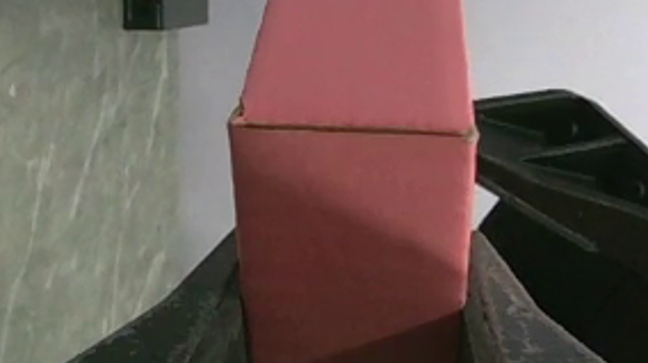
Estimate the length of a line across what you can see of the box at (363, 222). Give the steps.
Real size ≈ 2.5 cm
Opposite edges: (236, 232), (470, 215)
Size in the image = √((470 − 236)² + (232 − 215)²) = 235 px
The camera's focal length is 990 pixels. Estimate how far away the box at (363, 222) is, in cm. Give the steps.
Depth = focal length × real size / size in the image = 990 × 2.5 / 235 = 10.5 cm
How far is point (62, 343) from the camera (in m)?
0.537
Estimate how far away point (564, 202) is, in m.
0.263
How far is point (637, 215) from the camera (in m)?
0.264
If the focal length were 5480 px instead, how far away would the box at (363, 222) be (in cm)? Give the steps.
Depth = focal length × real size / size in the image = 5480 × 2.5 / 235 = 58.3 cm
